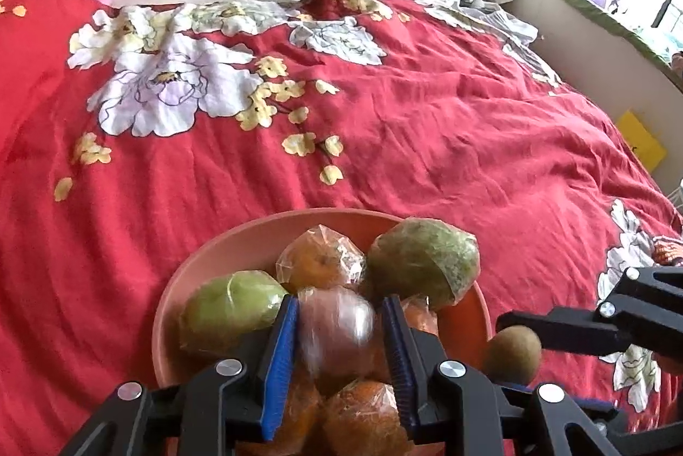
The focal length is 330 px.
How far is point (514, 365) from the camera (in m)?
0.100
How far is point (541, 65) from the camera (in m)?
0.434
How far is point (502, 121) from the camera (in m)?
0.279
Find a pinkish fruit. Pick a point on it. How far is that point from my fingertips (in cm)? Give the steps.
Where the fingertips would meet: at (339, 313), depth ≈ 13.1 cm
Pinkish fruit: at (337, 327), depth ≈ 11.4 cm
Forward = object depth − fingertip depth = 11.4 − 13.1 = -1.7 cm
Right of the fingertips ≈ 0.0 cm
Down from the fingertips ≈ 0.1 cm
Total distance = √(forward² + right² + down²) = √((-1.7)² + 0.0² + 0.1²) = 1.7 cm
